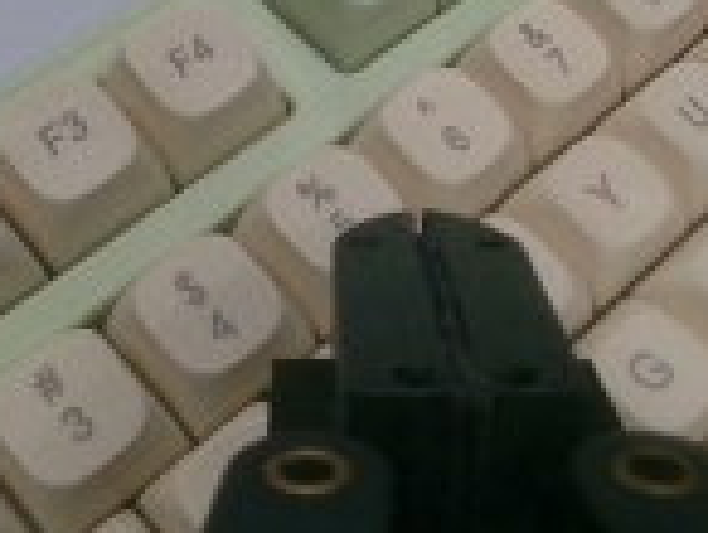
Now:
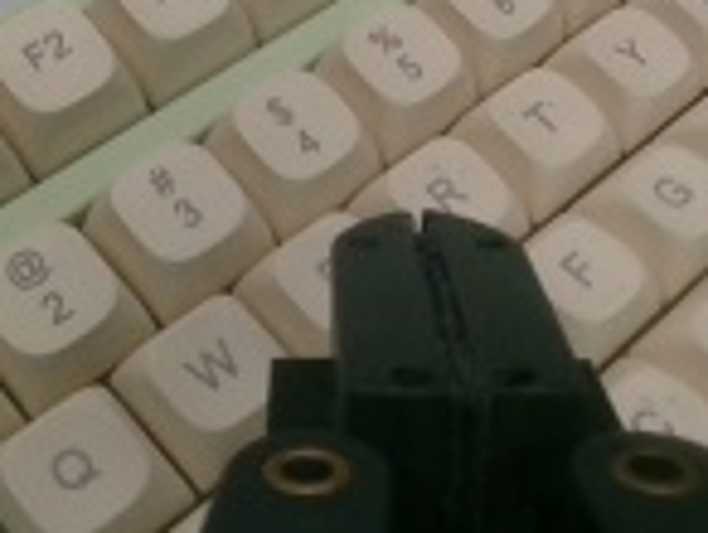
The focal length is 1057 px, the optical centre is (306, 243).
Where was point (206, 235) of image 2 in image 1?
[100, 447]
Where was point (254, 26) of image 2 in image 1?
[170, 171]
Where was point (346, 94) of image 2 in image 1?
[269, 262]
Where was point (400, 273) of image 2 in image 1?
on the gripper
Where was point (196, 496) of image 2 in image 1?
out of view
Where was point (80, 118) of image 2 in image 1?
out of view
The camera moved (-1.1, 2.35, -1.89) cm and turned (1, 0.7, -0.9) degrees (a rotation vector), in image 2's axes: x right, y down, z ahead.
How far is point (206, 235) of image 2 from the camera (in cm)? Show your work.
Same point in image 1: (100, 447)
Lens distortion: small
With the camera's turn undone = (100, 447) rotated by (-1, -0.7, 0.9) degrees = (82, 463)
Shift in y = 463 - 235 = 228 px
Pixels from centre = 463 - 243 = 220 px
Depth = (focal length * move down - pixels from centre * move ahead) / shift = (1057 * 2.35 - 220 * (-1.89)) / 228 = (2483.95 - (-415.8)) / 228 = 2899.75 / 228 = 12.7 cm
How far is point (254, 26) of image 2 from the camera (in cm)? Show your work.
Same point in image 1: (170, 171)
Lens distortion: small
With the camera's turn undone = (170, 171) rotated by (-1, -0.7, 0.9) degrees = (158, 187)
Shift in y = 187 - 26 = 161 px
Pixels from centre = 187 - 243 = -56 px
Depth = (focal length * move down - pixels from centre * move ahead) / shift = (1057 * 2.35 - (-56) * (-1.89)) / 161 = (2483.95 - 105.84) / 161 = 2378.11 / 161 = 14.8 cm
